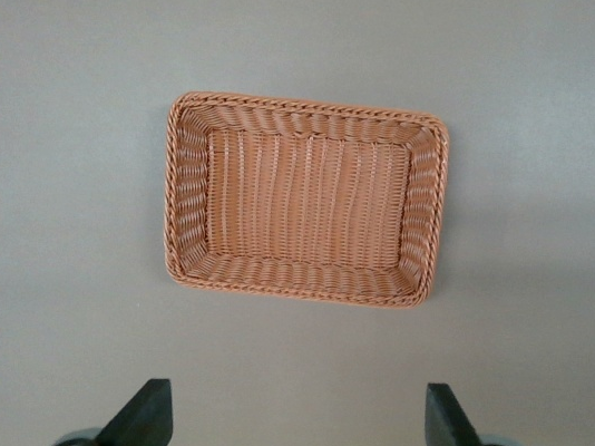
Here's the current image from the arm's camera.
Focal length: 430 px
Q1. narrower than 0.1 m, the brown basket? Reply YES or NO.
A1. NO

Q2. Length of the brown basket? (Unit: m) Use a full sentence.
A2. The actual length of the brown basket is close to 0.344 m.

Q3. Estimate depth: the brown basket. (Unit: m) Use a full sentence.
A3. The distance between the lens and the brown basket is 0.595 m.

